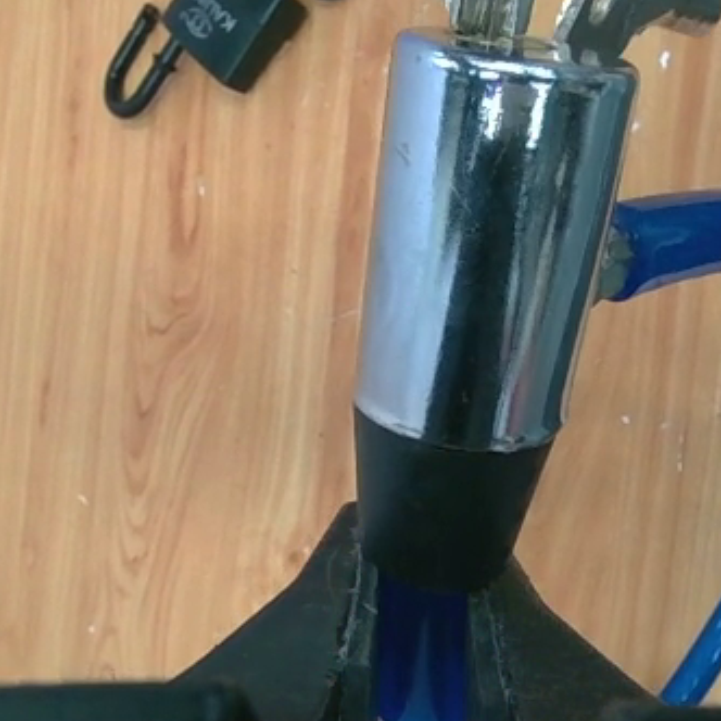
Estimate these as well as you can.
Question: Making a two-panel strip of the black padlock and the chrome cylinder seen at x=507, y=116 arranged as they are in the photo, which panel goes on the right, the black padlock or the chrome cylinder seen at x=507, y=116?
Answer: the chrome cylinder

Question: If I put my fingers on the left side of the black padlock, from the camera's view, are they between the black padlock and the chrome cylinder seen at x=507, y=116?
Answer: no

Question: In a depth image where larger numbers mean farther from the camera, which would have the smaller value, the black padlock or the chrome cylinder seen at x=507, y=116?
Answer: the chrome cylinder

